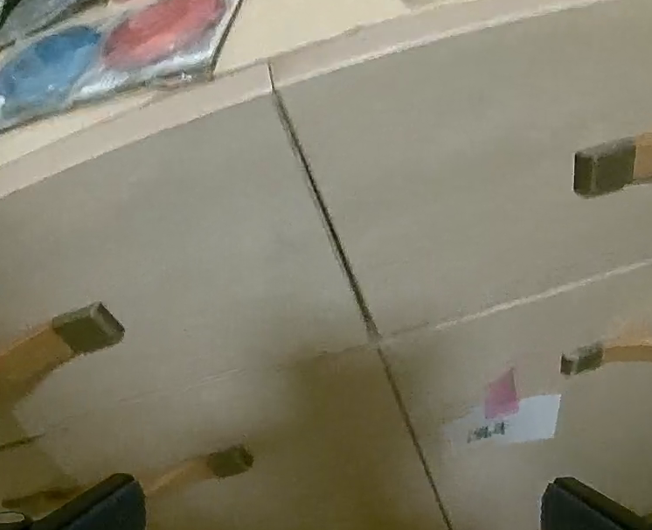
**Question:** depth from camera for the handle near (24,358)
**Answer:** 270 mm

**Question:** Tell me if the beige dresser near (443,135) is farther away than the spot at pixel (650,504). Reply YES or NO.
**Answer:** NO

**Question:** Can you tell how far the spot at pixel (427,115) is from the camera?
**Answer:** 217 mm

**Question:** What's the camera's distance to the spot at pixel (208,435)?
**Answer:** 360 mm

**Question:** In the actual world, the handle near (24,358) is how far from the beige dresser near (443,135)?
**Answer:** 203 mm

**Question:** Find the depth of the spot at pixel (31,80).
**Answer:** 245 mm

